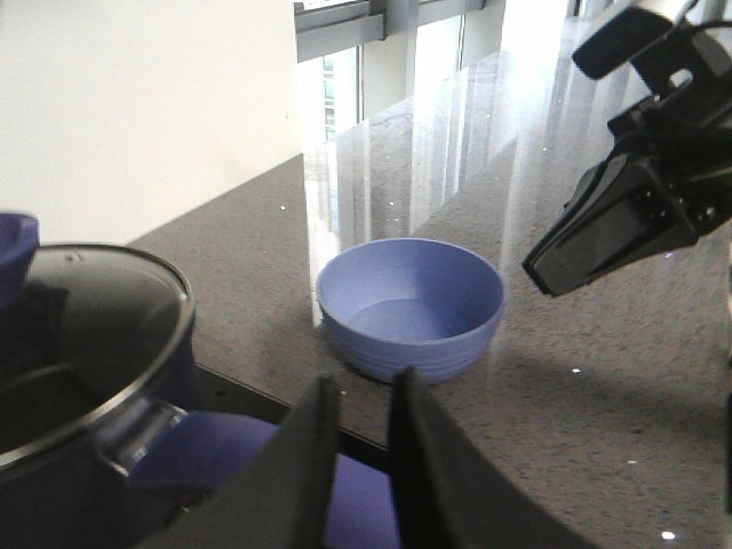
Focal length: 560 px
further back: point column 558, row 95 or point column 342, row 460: Point column 558, row 95.
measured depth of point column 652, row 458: 14.7 inches.
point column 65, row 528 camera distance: 9.1 inches.
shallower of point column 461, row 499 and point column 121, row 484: Point column 461, row 499.
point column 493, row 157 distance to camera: 32.8 inches.
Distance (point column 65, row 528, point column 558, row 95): 42.4 inches.
